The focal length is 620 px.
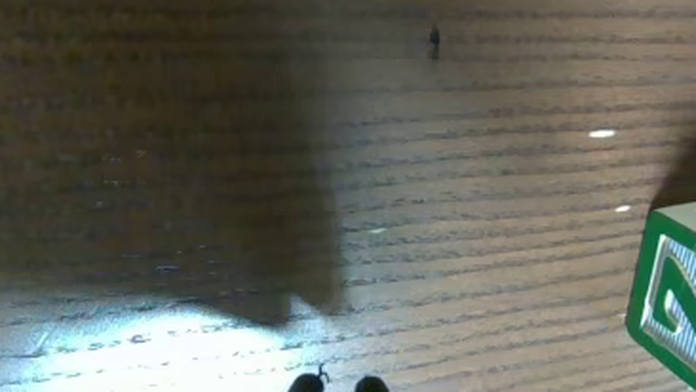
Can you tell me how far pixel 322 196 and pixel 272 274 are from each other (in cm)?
1.5

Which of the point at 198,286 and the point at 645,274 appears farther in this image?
the point at 645,274

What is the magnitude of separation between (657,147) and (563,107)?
2.4 centimetres

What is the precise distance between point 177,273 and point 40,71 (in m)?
0.035

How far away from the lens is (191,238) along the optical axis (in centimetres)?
9.4

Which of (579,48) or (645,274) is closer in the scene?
(579,48)

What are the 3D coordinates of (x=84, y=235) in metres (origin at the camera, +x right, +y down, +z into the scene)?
(-0.038, 0.006, 0.089)

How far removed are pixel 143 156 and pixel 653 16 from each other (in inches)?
3.40

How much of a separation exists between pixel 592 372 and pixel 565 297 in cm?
2.4

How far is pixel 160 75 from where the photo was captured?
0.083 meters

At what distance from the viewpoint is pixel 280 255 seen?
100 mm

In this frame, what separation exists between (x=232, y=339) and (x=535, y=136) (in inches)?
2.44

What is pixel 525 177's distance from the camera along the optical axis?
0.110 meters

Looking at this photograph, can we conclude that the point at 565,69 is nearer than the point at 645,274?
Yes

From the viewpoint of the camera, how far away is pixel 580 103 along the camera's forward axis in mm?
107

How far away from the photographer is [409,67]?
0.309 feet

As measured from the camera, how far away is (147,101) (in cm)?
8.4

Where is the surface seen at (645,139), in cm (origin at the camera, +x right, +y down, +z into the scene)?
(5.5, -1.0, 11.5)

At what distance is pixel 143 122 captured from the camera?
0.279ft

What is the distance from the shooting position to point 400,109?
97 millimetres

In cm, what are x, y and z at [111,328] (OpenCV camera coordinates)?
(-3.7, 2.1, 9.5)
